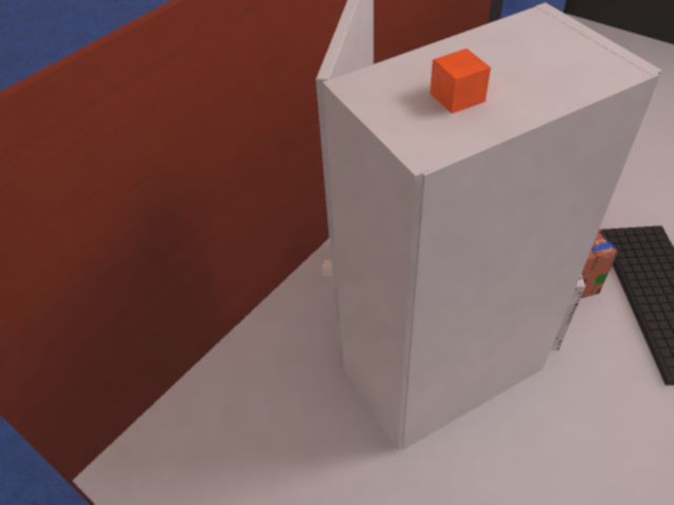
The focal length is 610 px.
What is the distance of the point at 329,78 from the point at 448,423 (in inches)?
24.47

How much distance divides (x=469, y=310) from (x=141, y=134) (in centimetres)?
68.9

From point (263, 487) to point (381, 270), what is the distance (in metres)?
0.455

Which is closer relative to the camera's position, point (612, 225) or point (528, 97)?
point (528, 97)

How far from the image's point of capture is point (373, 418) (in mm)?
1031

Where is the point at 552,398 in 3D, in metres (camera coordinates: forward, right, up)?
(1.039, 0.365, -0.247)

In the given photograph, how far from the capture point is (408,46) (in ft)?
5.694

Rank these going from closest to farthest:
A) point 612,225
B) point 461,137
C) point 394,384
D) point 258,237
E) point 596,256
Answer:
point 461,137 → point 394,384 → point 596,256 → point 612,225 → point 258,237

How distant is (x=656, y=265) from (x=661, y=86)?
0.658 m

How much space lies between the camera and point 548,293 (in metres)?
0.864

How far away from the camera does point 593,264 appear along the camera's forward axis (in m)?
1.093

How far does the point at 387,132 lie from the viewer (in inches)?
23.25

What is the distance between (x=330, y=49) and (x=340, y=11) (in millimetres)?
795

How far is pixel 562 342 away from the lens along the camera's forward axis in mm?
1110

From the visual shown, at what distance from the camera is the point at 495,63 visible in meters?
0.660

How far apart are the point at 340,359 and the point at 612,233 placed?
62.6 centimetres

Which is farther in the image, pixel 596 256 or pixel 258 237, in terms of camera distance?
pixel 258 237

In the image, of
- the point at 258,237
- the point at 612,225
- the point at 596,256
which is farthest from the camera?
the point at 258,237

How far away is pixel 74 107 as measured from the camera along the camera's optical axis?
0.984 metres

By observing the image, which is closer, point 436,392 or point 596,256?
point 436,392

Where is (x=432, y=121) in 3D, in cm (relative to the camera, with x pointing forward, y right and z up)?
(59.9, 9.3, 12.8)

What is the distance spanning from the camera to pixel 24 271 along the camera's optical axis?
1051 millimetres

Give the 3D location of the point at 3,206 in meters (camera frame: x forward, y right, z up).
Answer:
(0.964, -0.524, 0.072)
